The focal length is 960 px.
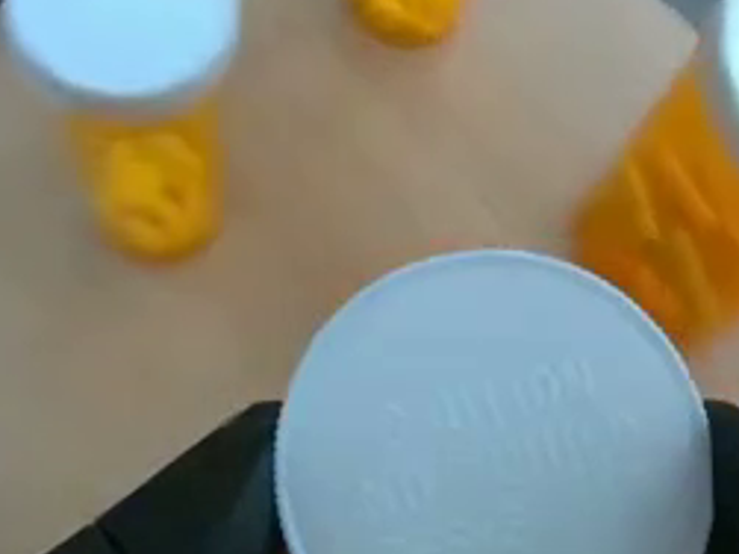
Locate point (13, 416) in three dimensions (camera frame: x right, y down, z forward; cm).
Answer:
(-5.6, 2.2, 15.4)

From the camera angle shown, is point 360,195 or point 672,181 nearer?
point 672,181

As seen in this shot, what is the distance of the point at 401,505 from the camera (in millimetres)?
90

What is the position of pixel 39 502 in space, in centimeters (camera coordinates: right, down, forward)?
(-5.1, 3.5, 15.1)

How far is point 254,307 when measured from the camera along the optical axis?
166mm

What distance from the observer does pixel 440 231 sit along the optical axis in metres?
0.176

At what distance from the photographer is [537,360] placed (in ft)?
0.313

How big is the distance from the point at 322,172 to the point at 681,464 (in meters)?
0.099

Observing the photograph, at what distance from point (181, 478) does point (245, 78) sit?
10.9 cm

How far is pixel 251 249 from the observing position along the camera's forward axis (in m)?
0.169

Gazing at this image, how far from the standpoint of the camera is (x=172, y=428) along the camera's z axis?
15.7 centimetres

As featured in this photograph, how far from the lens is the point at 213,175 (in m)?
0.156

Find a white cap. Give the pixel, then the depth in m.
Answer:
(372, 540), 0.089 m

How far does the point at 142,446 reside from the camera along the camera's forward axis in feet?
0.510

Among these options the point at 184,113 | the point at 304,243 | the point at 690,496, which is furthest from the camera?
the point at 304,243

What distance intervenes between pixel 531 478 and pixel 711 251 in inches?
2.77

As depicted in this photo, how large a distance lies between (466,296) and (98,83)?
0.162 feet

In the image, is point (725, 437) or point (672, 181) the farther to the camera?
point (672, 181)
